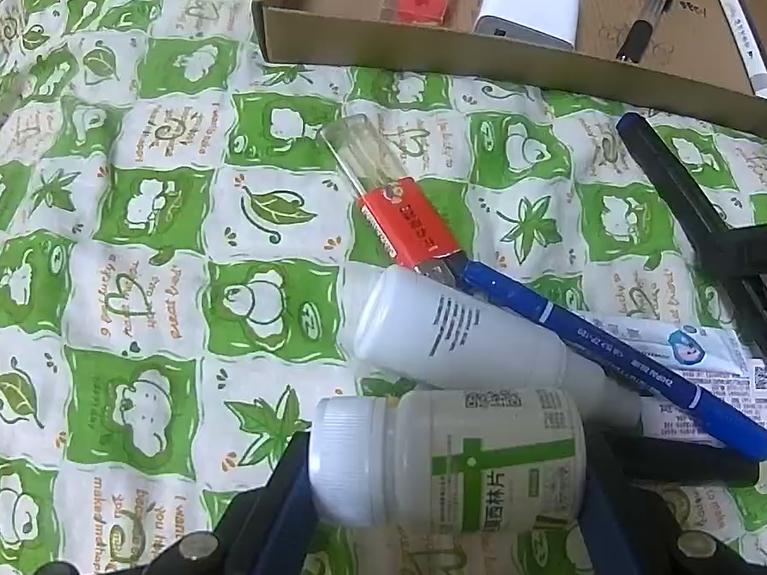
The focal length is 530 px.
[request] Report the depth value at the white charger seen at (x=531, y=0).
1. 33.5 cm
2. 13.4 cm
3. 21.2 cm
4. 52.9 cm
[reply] 3.
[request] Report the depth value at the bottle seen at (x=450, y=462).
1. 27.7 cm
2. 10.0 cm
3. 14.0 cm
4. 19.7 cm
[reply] 2.
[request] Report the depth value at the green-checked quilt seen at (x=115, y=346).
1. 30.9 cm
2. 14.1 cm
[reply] 2.
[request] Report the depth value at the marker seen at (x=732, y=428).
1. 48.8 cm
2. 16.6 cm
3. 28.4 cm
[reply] 2.
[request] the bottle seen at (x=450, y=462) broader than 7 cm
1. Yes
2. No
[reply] 2.
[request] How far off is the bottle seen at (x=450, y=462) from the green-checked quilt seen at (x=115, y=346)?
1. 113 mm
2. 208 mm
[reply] 1.
